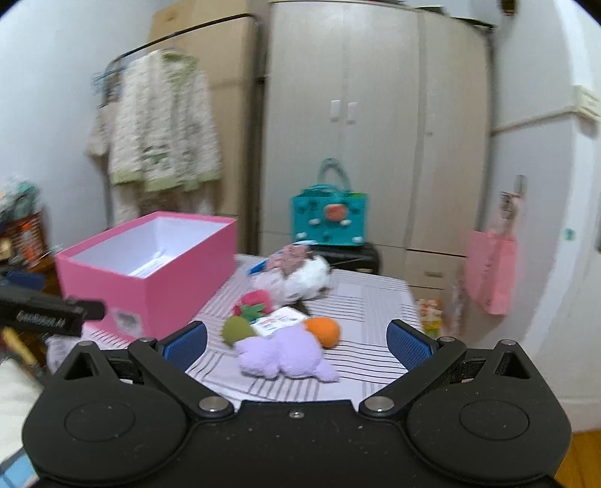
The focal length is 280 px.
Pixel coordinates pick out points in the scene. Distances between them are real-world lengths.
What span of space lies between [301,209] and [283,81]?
1.993 feet

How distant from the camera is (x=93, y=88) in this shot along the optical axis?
1025 millimetres

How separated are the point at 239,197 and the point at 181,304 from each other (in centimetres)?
113.8

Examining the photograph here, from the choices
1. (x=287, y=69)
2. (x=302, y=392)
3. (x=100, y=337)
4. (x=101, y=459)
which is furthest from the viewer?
(x=287, y=69)

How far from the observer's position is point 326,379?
300 mm

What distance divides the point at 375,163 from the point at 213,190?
2.765 ft

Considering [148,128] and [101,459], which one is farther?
[148,128]

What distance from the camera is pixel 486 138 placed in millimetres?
979

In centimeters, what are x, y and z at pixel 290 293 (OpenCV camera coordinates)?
(-0.7, 5.0, 42.8)

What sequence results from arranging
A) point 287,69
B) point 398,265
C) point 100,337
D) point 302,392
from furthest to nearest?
point 398,265 → point 287,69 → point 100,337 → point 302,392

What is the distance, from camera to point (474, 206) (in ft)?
3.629

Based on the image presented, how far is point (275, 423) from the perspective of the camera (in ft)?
0.175

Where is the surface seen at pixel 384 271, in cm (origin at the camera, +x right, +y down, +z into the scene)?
(42.7, 5.4, 131.0)

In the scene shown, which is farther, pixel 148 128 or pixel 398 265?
pixel 398 265

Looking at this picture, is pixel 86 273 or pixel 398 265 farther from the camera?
pixel 398 265

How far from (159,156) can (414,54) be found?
3.923 ft

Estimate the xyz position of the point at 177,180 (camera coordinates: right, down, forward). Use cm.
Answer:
(-51.2, -34.8, 110.5)

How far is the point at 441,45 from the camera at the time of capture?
2.833 ft

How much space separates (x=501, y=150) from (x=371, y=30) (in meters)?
0.786

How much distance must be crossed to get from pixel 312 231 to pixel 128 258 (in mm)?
752

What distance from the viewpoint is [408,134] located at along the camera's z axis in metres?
1.061

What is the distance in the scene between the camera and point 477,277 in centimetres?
92.6

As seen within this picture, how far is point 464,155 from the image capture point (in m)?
1.036
